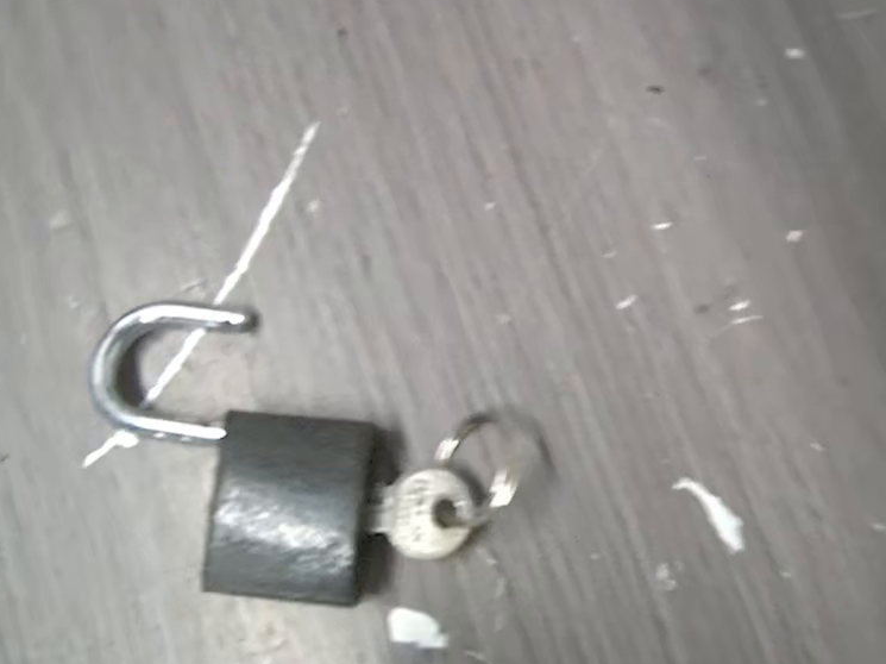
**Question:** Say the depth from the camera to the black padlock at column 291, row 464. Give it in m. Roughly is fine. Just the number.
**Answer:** 0.15

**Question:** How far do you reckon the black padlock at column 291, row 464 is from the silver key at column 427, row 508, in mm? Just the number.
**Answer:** 26

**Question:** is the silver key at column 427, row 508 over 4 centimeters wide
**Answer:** nope

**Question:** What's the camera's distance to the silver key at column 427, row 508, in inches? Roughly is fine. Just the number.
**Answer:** 6

